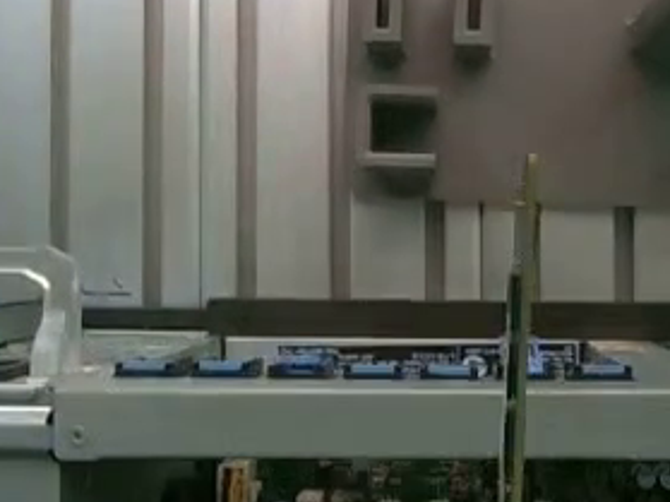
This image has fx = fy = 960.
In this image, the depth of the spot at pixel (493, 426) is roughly 227 mm.
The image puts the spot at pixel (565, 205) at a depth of 388 mm.
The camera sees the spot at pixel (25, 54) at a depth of 418 mm.
